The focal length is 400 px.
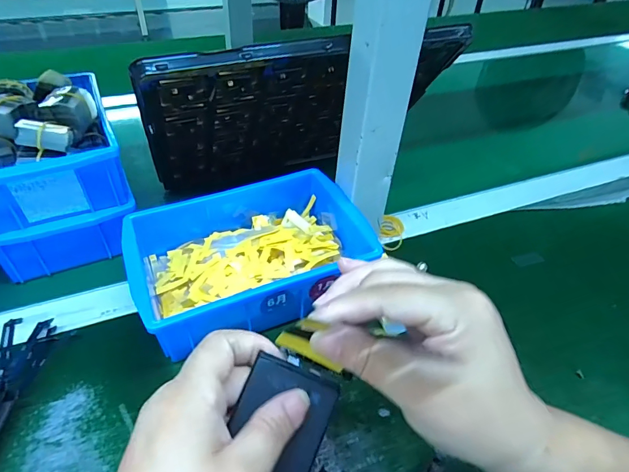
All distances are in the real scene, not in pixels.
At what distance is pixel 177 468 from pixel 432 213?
1.331ft

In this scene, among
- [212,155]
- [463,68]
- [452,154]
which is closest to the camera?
[212,155]

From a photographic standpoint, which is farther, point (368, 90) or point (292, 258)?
point (292, 258)

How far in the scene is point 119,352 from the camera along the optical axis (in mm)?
327

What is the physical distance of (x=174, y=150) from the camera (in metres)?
0.429

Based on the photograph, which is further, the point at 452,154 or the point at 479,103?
the point at 452,154

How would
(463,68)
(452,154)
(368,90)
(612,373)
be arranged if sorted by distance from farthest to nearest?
(452,154) > (463,68) > (612,373) > (368,90)

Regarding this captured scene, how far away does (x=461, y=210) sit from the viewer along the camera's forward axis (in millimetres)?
506

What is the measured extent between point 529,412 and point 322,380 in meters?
0.096

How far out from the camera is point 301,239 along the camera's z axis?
0.401 meters

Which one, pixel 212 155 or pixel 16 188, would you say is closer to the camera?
pixel 16 188

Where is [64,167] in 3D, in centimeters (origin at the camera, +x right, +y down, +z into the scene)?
(-21.1, -5.8, 33.3)

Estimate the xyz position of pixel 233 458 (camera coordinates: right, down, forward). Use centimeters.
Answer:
(-3.3, 8.9, 16.1)

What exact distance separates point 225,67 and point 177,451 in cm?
25.9

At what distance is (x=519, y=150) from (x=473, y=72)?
411mm

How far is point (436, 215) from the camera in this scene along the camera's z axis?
0.484 meters

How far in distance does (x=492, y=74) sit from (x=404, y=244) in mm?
1367

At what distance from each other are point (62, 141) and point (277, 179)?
20.0 cm

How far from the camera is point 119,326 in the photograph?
0.341 meters

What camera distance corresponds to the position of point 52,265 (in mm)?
379

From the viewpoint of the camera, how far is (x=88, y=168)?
34.1 centimetres

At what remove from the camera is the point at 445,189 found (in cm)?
221.8

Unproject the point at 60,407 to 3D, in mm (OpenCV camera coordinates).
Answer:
(-189, 127, 292)
